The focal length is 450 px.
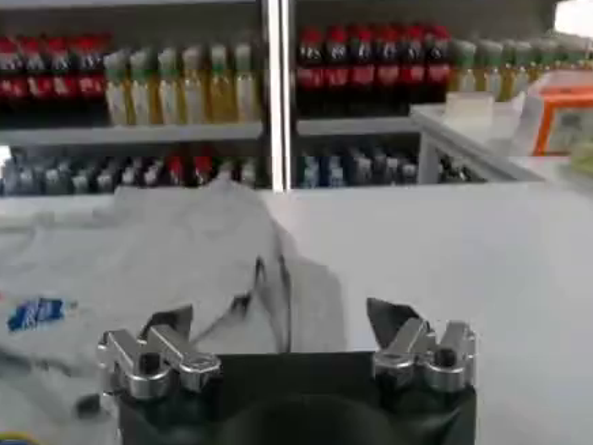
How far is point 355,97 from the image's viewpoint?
1.282 meters

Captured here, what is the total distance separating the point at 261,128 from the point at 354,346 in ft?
3.385

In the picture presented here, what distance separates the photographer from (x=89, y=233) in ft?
1.482

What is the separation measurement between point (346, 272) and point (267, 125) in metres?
0.881

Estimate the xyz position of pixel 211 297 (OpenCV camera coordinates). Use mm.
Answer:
(-66, 58, 346)

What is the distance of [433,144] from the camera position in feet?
3.514

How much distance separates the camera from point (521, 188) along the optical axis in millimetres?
569

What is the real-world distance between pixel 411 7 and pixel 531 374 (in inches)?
56.29

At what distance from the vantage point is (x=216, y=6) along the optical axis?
56.63 inches

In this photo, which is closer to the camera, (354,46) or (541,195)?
(541,195)

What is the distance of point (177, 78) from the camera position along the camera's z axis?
48.30 inches

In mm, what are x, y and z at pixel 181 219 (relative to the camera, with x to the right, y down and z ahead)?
(-124, -3, 480)

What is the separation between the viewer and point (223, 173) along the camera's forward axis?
132.8cm

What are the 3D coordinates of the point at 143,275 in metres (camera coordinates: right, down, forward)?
(-0.131, 0.045, 0.377)

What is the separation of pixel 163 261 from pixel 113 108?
982 millimetres

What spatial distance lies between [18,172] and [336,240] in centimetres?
127.7

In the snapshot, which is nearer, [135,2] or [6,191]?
[135,2]

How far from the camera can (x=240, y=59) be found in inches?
47.76

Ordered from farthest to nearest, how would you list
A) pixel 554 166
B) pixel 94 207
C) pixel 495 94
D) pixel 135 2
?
1. pixel 495 94
2. pixel 135 2
3. pixel 554 166
4. pixel 94 207

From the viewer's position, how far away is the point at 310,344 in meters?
0.298

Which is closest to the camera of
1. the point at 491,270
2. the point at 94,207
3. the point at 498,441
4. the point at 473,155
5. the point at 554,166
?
the point at 498,441

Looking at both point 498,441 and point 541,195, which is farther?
point 541,195

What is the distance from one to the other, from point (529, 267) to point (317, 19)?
49.06 inches
